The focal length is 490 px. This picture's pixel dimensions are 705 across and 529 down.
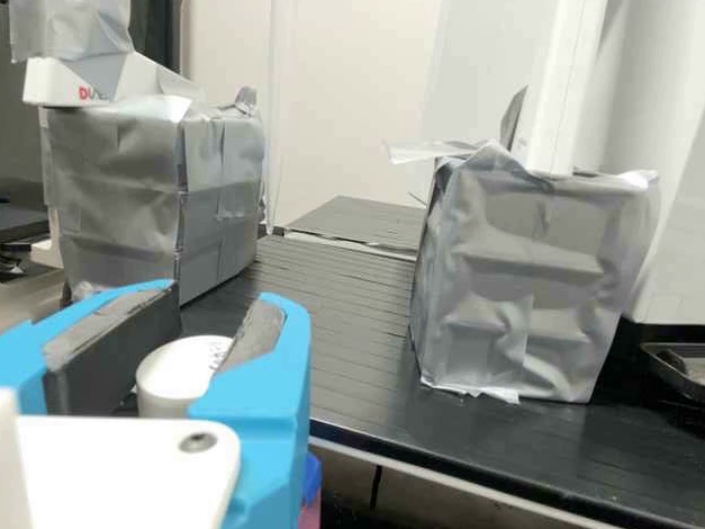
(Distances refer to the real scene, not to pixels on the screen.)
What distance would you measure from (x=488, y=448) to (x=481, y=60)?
288mm

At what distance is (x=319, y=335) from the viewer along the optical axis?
285 mm

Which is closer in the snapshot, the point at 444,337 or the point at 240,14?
the point at 444,337

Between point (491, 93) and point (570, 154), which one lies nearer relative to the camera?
point (570, 154)

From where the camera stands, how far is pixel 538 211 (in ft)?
0.720

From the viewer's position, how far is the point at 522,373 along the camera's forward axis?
24.3 centimetres

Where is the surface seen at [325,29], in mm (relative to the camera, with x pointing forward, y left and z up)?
(982, 54, 468)

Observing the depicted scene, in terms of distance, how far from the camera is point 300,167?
1.074 meters

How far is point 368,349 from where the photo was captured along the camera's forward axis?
27.7cm

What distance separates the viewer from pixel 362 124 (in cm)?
101.1

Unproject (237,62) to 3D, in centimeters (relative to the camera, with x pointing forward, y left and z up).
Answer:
(106.9, 24.8, 43.8)

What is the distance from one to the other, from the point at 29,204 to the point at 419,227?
383 mm

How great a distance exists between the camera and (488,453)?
20.2 cm

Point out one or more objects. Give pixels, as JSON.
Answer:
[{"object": "white cap", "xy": [173, 370]}]

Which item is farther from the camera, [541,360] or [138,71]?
[138,71]

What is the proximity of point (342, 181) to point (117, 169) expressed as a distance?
79.8 cm

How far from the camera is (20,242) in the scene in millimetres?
337

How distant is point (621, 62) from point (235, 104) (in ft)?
0.880
